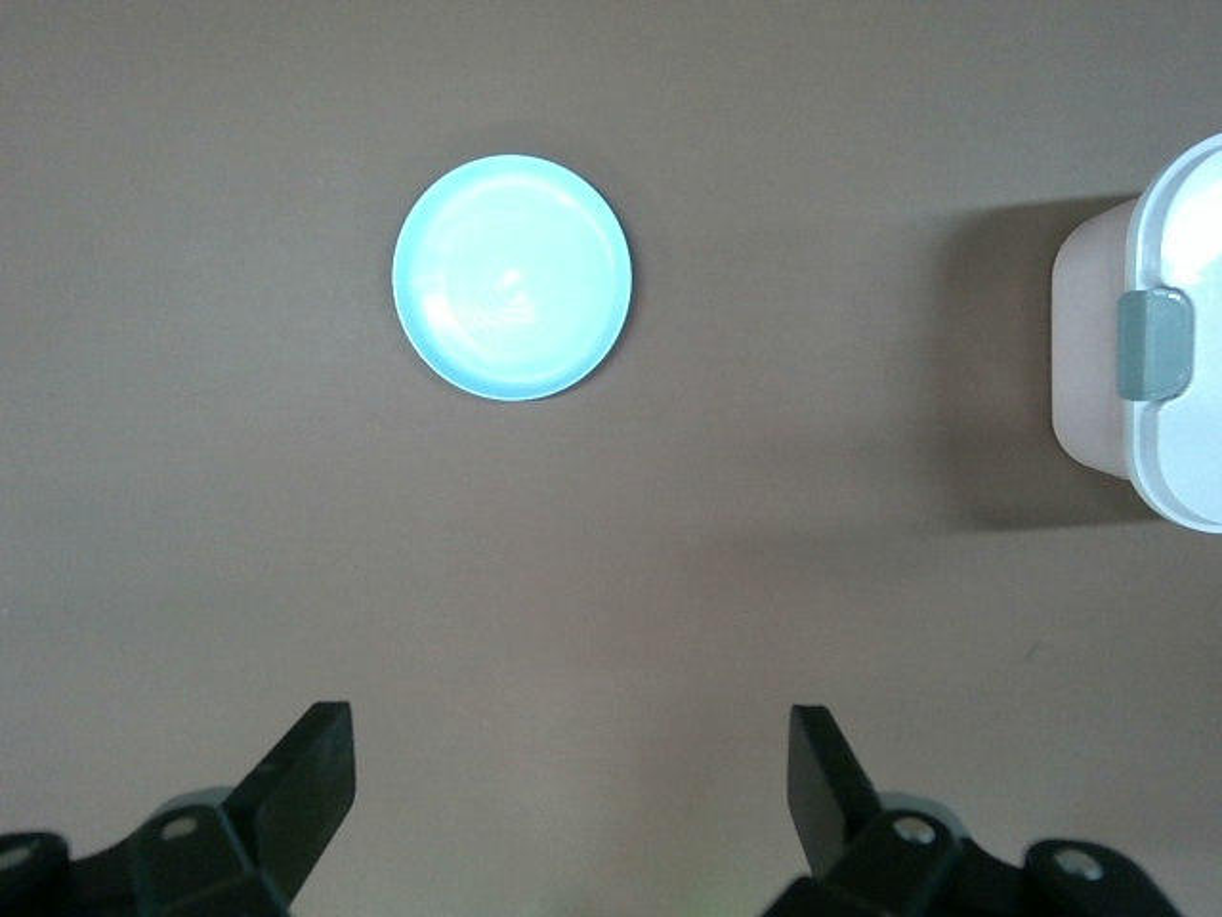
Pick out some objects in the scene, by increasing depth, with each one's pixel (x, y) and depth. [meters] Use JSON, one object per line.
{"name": "white plastic food container", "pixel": [1137, 287], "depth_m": 0.435}
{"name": "light blue plate", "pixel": [512, 277], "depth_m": 0.582}

